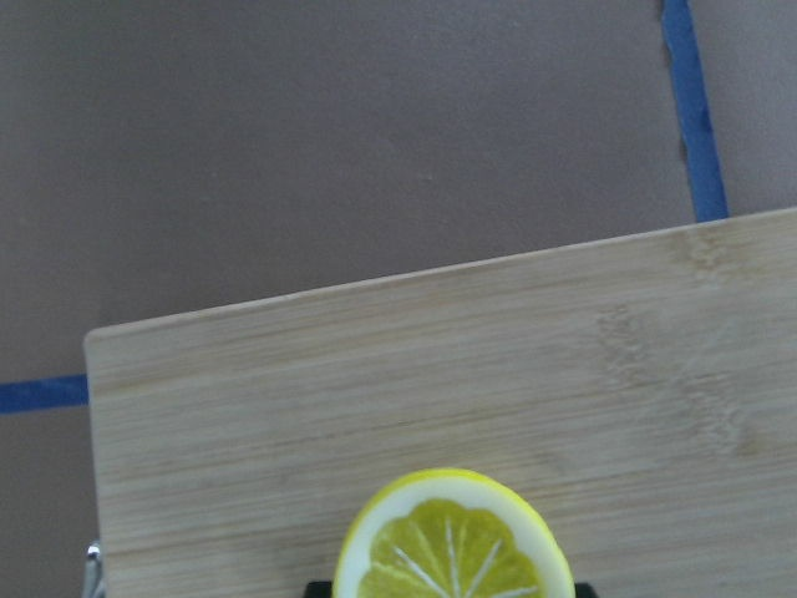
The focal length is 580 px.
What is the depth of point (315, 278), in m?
0.190
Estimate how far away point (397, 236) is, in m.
0.190
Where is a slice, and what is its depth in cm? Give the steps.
Location: (441, 532)
Edge pixels: (348, 533), (551, 533)
Span in pixels = 551 - 348 = 203 px
Physical span: about 4.6 cm
Distance = focal length * physical span / span in pixels = 580 * 4.6 / 203 = 13.1 cm
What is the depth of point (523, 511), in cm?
12.8
